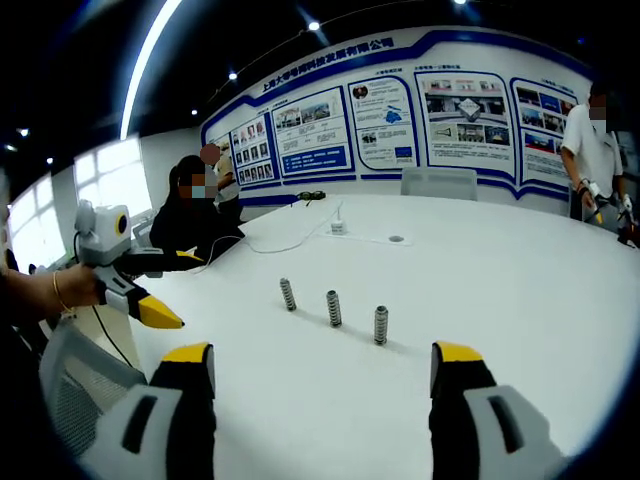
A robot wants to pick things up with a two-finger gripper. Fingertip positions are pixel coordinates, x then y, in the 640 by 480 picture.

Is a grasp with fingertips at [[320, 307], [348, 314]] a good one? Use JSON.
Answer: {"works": true}

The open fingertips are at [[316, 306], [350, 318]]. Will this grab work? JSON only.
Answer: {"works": true}

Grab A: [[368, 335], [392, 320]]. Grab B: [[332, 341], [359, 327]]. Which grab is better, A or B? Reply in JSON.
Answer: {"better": "A", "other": "misses"}

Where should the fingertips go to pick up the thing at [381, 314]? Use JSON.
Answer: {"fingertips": [[366, 327], [395, 327]]}

